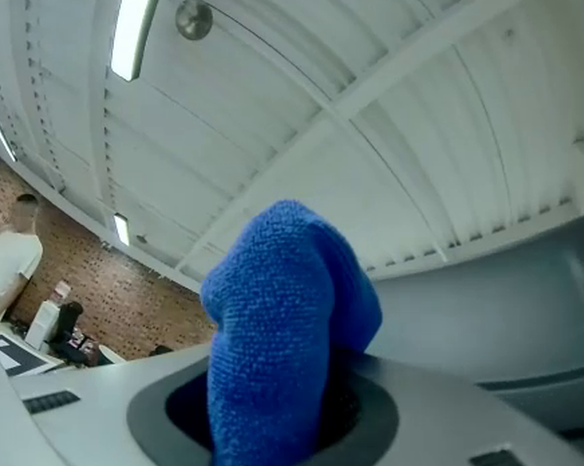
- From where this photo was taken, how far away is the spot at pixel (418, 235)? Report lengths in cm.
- 176.7 cm
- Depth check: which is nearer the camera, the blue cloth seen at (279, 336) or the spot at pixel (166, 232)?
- the blue cloth seen at (279, 336)
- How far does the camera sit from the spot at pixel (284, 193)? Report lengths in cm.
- 176.4 cm
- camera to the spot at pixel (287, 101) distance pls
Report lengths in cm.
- 112.1 cm
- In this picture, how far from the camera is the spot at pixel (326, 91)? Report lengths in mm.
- 1033 mm
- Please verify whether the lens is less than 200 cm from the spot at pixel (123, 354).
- no
